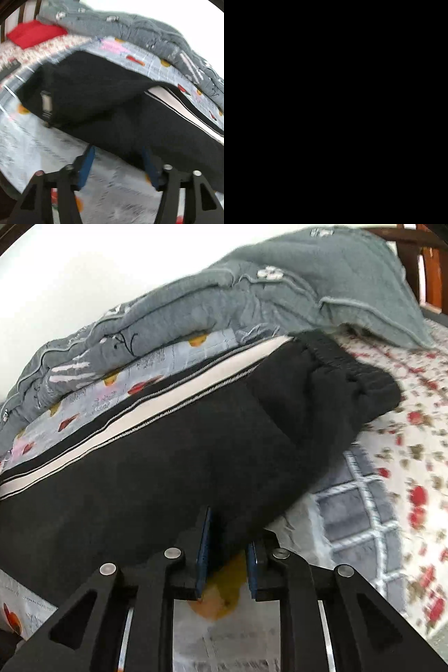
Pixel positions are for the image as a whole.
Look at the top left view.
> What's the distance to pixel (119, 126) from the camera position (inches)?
The camera is 5.7 in from pixel (119, 126).
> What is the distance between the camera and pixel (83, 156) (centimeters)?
Pixel (83, 156) sits about 8.9 cm away.
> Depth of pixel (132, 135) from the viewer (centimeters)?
Around 14.5 cm.
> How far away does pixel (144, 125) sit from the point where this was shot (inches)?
Approximately 6.4 in.
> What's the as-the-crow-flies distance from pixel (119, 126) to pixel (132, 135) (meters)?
About 0.022 m apart.
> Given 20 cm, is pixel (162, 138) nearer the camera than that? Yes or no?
Yes.
